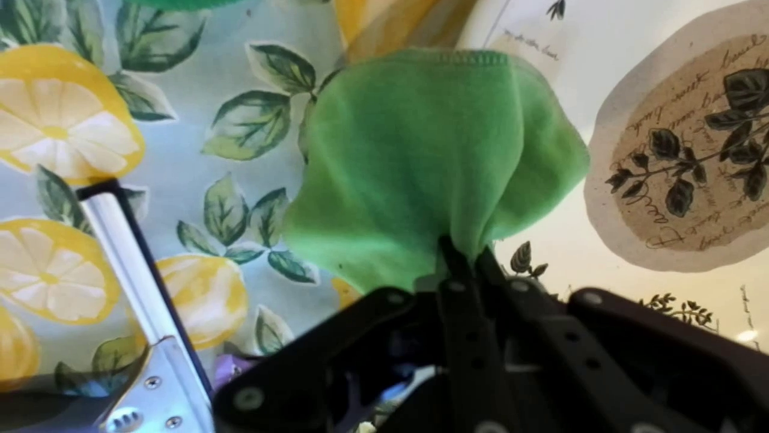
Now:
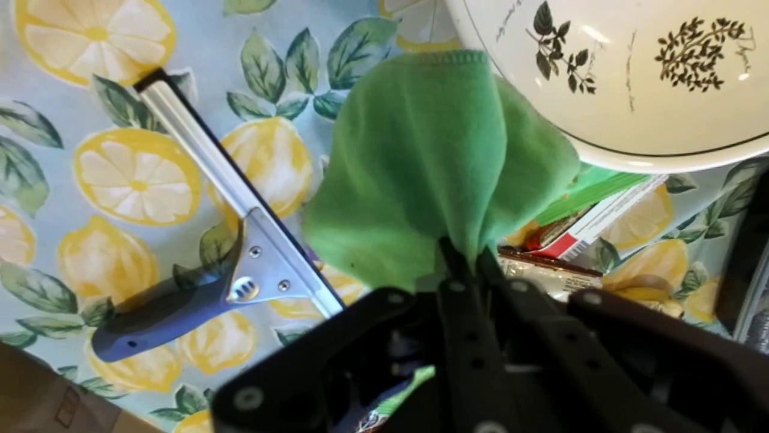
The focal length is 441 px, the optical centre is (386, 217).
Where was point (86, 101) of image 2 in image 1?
[20, 185]
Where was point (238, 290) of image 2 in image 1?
[117, 419]
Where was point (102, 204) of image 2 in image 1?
[0, 285]
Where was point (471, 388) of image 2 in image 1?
on the gripper
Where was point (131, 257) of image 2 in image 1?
[13, 343]
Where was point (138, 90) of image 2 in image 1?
[80, 197]
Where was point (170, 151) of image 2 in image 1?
[97, 256]
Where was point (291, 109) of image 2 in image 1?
[242, 254]
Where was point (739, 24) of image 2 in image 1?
[703, 311]
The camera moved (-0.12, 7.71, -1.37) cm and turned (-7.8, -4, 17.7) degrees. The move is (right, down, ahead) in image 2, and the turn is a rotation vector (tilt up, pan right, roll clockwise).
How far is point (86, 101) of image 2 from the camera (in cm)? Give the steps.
Same point in image 1: (20, 185)
Lens distortion: small
Corrected for the turn = (20, 185) rotated by (7.8, 4, -17.7) degrees = (66, 232)
Disparity in y = 232 - 101 = 131 px
Pixels from centre = 232 - 217 = 15 px
Depth = (focal length * move down - pixels from centre * move ahead) / disparity = (441 * 7.71 - 15 * (-1.37)) / 131 = (3400.11 - (-20.55)) / 131 = 3420.66 / 131 = 26.1 cm
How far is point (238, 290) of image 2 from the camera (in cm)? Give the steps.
Same point in image 1: (117, 419)
Lens distortion: small
Corrected for the turn = (117, 419) rotated by (7.8, 4, -17.7) degrees = (229, 406)
Disparity in y = 406 - 290 = 116 px
Pixels from centre = 406 - 217 = 189 px
Depth = (focal length * move down - pixels from centre * move ahead) / disparity = (441 * 7.71 - 189 * (-1.37)) / 116 = (3400.11 - (-258.93)) / 116 = 3659.04 / 116 = 31.5 cm
